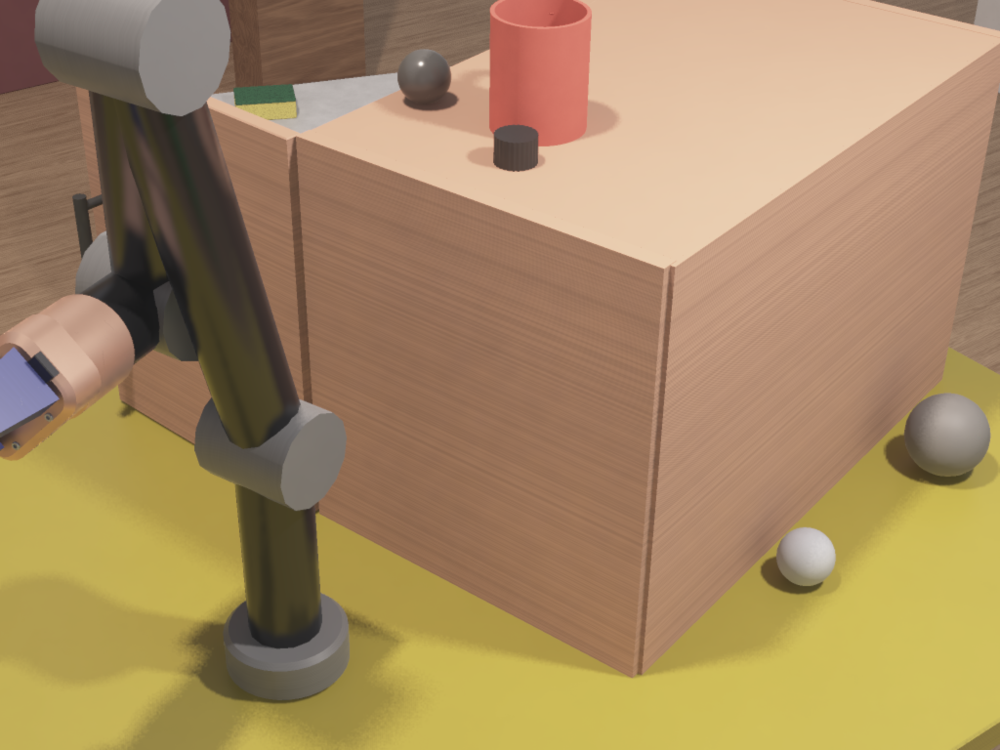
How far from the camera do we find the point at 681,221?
3.298 feet

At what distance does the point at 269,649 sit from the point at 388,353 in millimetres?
228

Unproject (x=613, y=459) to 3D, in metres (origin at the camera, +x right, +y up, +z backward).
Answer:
(0.076, -0.056, -1.047)

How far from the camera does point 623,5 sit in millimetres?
1347

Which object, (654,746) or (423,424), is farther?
(423,424)

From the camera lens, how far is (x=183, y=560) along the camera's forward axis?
1237 millimetres

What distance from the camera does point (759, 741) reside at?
108.0 centimetres

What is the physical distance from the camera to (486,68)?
122.1cm

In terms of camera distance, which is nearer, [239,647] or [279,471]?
[279,471]

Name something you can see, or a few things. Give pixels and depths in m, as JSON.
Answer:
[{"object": "cap", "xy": [516, 147], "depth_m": 1.055}, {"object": "ball", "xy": [806, 557], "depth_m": 1.192}]

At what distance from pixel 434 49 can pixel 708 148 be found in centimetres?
315.7

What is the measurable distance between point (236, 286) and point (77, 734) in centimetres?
36.6

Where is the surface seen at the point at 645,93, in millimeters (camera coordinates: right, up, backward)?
(109, 212, -1183)

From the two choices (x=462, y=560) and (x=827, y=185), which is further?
(x=462, y=560)

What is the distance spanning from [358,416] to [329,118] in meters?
1.418

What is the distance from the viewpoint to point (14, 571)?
4.011ft

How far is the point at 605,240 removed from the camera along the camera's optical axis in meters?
0.980

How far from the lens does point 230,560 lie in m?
1.238
